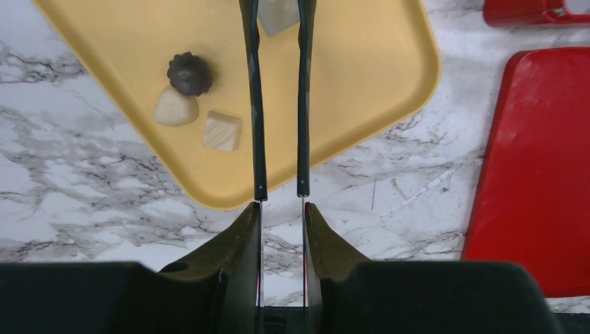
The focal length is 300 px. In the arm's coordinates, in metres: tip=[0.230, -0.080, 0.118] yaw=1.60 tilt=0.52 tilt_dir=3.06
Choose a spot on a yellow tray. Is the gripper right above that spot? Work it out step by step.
Yellow tray: at (376, 62)
Where the gripper would land: (279, 148)
Error right in the image ≈ 0.074 m
Error up in the image ≈ 0.067 m
Image right, in the arm's axes = (cos(yaw), sin(yaw)) = (cos(1.60), sin(1.60)) = (-0.029, 1.000)
Image up, in the arm's axes = (-sin(yaw), cos(yaw)) = (-1.000, -0.029)
Move = error right * image right + error up * image up = 0.074 * (-0.029, 1.000) + 0.067 * (-1.000, -0.029) = (-0.069, 0.072) m
New position = tip + move = (0.230, -0.080) + (-0.069, 0.072) = (0.161, -0.008) m
Length of the move = sqrt((-0.069)^2 + 0.072^2) = 0.100 m
Lined up (within 0.02 m)? 0.100 >= 0.02, so no
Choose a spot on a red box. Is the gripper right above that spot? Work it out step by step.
Red box: at (511, 17)
Where the gripper would land: (279, 148)
Error right in the image ≈ 0.152 m
Error up in the image ≈ 0.096 m
Image right, in the arm's axes = (cos(yaw), sin(yaw)) = (cos(1.60), sin(1.60)) = (-0.029, 1.000)
Image up, in the arm's axes = (-sin(yaw), cos(yaw)) = (-1.000, -0.029)
Move = error right * image right + error up * image up = 0.152 * (-0.029, 1.000) + 0.096 * (-1.000, -0.029) = (-0.100, 0.149) m
New position = tip + move = (0.230, -0.080) + (-0.100, 0.149) = (0.130, 0.069) m
Length of the move = sqrt((-0.100)^2 + 0.149^2) = 0.179 m
Lined up (within 0.02 m)? 0.179 >= 0.02, so no
